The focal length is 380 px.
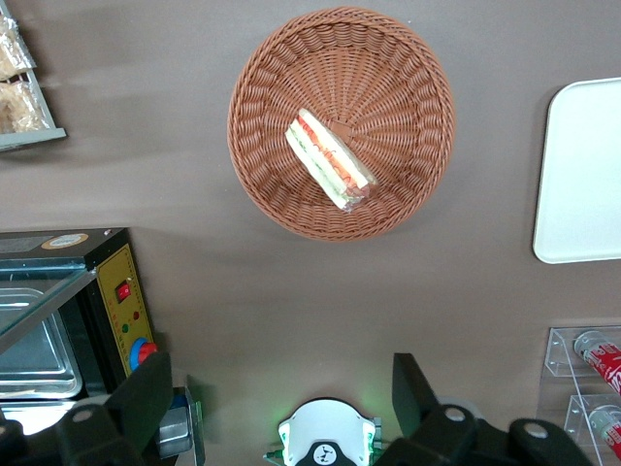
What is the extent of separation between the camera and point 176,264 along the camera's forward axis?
625 millimetres

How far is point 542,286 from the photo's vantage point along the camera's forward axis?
61.1 centimetres

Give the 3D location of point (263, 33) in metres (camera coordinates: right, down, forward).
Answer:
(-0.066, -0.270, 0.494)

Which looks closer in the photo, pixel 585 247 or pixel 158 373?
pixel 158 373

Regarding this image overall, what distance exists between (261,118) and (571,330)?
2.021ft

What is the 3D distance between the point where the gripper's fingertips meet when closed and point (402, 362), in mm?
53

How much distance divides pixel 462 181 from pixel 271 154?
0.28 m

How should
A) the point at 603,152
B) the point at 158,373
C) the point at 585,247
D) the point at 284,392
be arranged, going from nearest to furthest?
1. the point at 158,373
2. the point at 603,152
3. the point at 585,247
4. the point at 284,392

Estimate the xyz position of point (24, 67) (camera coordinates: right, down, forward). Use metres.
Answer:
(-0.371, -0.220, 0.483)

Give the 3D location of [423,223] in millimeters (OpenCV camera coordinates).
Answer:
(170, -22, 580)

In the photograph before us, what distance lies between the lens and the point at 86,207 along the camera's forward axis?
1.951 ft

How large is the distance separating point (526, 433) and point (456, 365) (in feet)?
2.11

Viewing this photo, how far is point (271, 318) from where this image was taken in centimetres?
65.6

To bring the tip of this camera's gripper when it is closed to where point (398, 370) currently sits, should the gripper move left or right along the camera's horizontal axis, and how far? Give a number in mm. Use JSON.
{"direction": "right", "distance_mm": 43}

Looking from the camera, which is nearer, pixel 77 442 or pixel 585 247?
pixel 77 442

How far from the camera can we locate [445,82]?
1.491ft

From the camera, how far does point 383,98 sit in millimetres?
503

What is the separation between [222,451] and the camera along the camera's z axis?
78.3 centimetres

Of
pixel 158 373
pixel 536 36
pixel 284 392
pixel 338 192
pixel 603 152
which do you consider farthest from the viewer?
pixel 284 392

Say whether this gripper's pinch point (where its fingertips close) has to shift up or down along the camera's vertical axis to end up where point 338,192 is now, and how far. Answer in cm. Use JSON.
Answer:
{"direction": "up", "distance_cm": 10.6}

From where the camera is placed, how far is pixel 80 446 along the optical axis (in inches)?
3.61

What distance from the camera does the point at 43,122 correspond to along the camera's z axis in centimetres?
51.1

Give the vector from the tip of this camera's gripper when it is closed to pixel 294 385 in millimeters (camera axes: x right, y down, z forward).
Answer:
(-23, 227, 546)

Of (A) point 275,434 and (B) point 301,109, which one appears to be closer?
(B) point 301,109

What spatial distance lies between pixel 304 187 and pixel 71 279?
32.9 cm

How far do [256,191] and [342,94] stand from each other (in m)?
0.17

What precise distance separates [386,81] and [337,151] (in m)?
0.13
